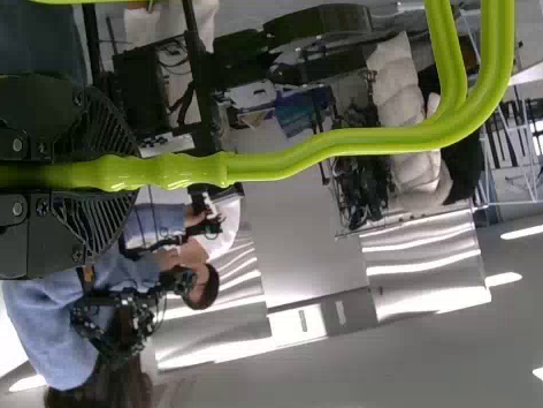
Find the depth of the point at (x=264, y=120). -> 4720 millimetres
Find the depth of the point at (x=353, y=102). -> 3262 millimetres
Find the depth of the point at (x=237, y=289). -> 3962 millimetres
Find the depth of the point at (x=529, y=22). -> 2935 millimetres
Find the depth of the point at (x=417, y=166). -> 3360 millimetres
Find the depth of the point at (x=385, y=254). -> 3876 millimetres
